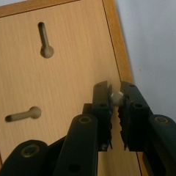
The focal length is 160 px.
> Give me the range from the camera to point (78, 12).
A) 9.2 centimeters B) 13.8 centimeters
B) 13.8 centimeters
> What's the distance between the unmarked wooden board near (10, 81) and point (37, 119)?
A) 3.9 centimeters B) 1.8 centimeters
A) 3.9 centimeters
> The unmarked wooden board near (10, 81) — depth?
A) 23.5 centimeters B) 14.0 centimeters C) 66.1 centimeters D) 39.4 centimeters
B) 14.0 centimeters
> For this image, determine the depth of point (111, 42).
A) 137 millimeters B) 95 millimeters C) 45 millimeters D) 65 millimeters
A) 137 millimeters
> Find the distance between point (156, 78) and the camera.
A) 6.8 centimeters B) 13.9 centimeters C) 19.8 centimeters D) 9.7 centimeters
B) 13.9 centimeters
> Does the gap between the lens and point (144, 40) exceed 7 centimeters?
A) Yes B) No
A) Yes
